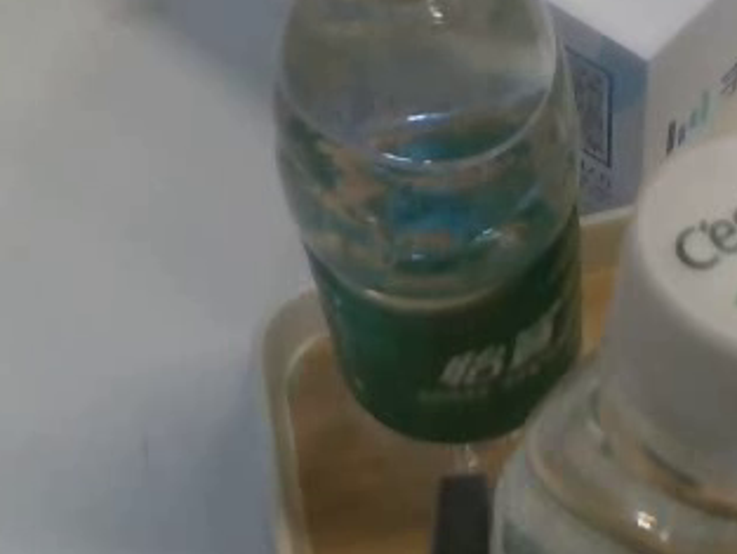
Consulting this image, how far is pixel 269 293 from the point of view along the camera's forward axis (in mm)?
405

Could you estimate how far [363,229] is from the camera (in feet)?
0.861

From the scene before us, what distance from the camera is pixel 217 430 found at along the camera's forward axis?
0.382 meters

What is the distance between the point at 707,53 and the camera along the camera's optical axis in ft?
1.164

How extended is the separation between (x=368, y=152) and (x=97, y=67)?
9.23 inches

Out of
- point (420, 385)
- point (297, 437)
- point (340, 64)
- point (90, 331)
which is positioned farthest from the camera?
point (90, 331)

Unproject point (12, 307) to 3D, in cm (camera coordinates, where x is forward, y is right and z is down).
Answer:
(41.2, -10.2, 0.9)

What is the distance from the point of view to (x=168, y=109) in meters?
0.448

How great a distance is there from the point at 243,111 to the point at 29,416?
117 mm

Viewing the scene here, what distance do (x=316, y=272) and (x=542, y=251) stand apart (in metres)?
0.047

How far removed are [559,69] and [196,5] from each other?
0.236 m

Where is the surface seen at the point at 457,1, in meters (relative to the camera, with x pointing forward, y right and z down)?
(0.234, 0.015, -0.045)

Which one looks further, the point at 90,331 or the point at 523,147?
the point at 90,331

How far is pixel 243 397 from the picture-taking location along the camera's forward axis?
1.270 feet

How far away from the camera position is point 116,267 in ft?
1.365

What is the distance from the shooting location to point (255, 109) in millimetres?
444

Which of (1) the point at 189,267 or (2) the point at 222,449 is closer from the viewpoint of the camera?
(2) the point at 222,449

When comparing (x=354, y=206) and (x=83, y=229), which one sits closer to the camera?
(x=354, y=206)

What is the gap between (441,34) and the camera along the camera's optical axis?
9.28 inches

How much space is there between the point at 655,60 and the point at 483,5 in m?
0.109

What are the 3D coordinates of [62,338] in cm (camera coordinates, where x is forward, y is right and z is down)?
(40.4, -8.6, 1.7)

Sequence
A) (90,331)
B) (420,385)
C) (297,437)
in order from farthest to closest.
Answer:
(90,331) → (297,437) → (420,385)
